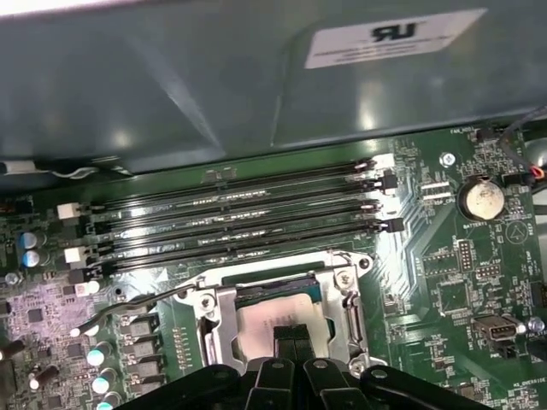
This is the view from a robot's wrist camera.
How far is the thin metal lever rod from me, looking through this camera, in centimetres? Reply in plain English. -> About 16.5 cm.
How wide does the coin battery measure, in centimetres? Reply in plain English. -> Close to 2.3 cm.
